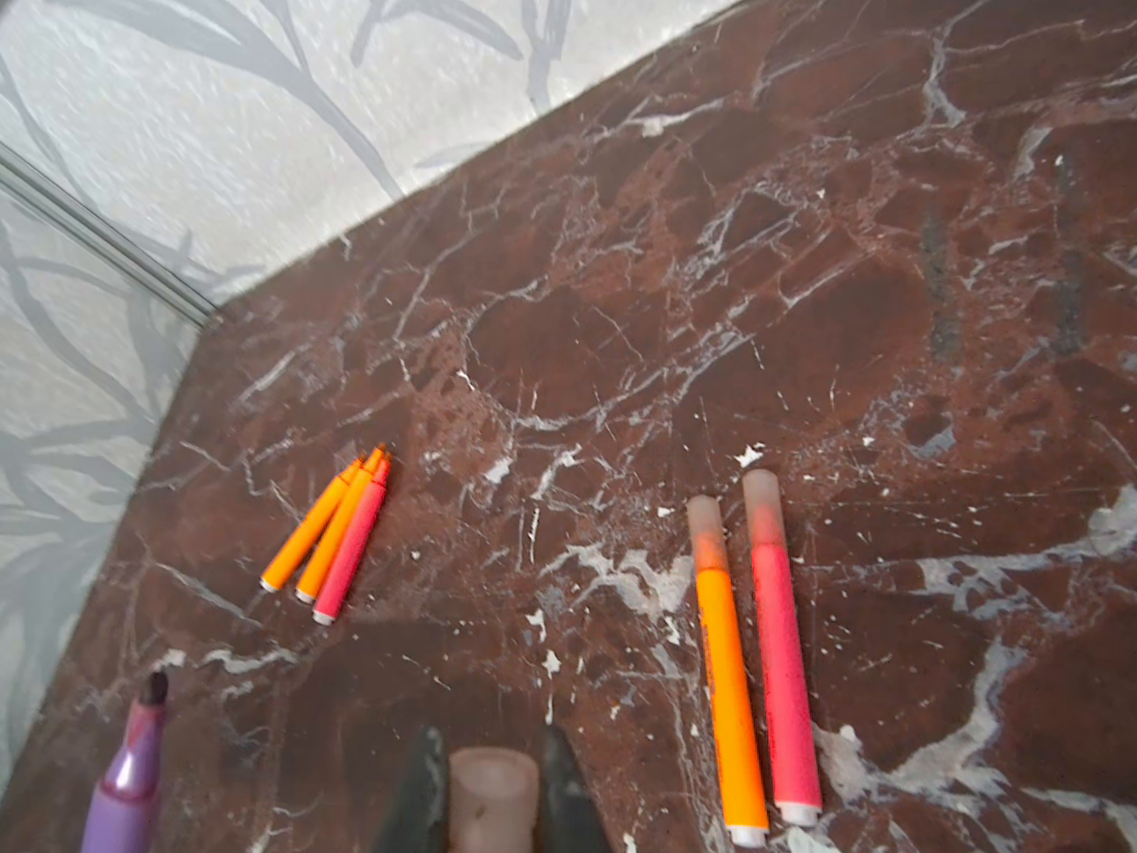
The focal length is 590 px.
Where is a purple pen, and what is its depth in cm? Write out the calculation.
Pixel: (120, 813)
Edge pixels: (92, 799), (155, 812)
Apparent span = sqrt((155 - 92)**2 + (812 - 799)**2) = 64 px
Actual span ~ 1.4 cm
Depth = focal length * actual span / apparent span = 590 * 1.4 / 64 = 12.9 cm
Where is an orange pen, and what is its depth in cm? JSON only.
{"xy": [724, 659], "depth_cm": 25.4}
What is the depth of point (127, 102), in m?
0.67
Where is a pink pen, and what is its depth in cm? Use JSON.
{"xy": [777, 615], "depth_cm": 25.0}
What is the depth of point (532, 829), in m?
0.08
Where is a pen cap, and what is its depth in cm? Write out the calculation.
Pixel: (764, 516)
Edge pixels: (759, 469), (769, 545)
Apparent span = sqrt((769 - 759)**2 + (545 - 469)**2) = 77 px
Actual span ~ 3.4 cm
Depth = focal length * actual span / apparent span = 590 * 3.4 / 77 = 26.1 cm
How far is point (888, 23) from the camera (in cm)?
38.8
